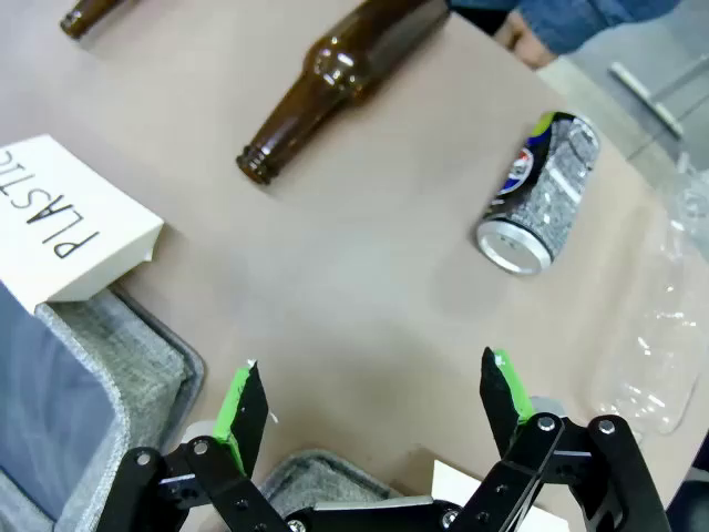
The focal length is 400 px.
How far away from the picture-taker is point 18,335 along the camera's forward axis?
0.705 feet

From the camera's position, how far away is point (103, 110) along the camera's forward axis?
0.246 meters

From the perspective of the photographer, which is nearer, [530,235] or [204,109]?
[530,235]

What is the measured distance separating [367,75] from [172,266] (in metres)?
0.171

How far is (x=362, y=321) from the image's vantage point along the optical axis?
0.253 metres

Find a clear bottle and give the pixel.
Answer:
(664, 334)

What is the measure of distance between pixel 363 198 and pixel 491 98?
0.134 metres

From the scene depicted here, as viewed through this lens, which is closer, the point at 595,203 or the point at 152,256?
the point at 152,256

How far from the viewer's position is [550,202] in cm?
23.0

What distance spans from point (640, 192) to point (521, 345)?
0.188 m

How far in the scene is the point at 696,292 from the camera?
29.2 cm

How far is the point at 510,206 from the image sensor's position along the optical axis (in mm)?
234

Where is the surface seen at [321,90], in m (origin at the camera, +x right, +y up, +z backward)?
(-0.020, 0.109, -0.223)

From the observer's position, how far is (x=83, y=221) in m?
0.180

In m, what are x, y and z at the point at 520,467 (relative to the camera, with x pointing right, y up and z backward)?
(0.039, -0.045, -0.082)

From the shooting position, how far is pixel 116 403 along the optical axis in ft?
0.448

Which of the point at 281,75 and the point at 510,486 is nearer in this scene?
the point at 510,486

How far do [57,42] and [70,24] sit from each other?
1.92 inches
